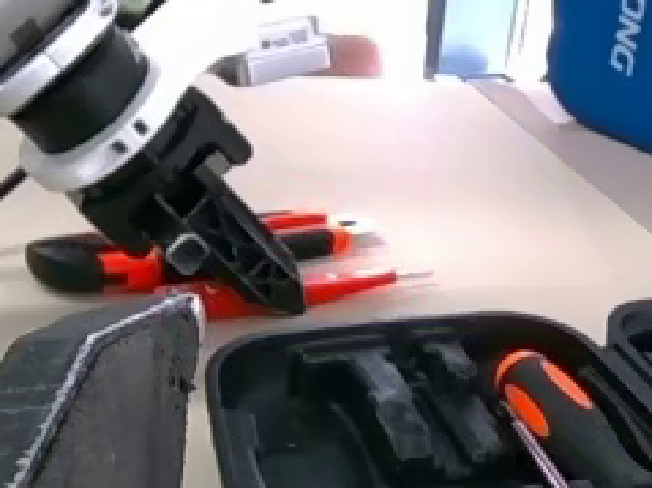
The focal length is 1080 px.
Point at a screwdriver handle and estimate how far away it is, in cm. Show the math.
Location: (541, 393)
Endpoints: (551, 458), (603, 414)
Span in the image = √((603 - 551)² + (458 - 414)²) = 68 px
Real span ≈ 2.3 cm
Distance = focal length · real span / span in the image = 1080 · 2.3 / 68 = 36.5 cm
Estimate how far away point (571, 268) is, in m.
0.517
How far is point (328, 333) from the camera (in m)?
0.372
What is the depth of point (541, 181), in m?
0.621
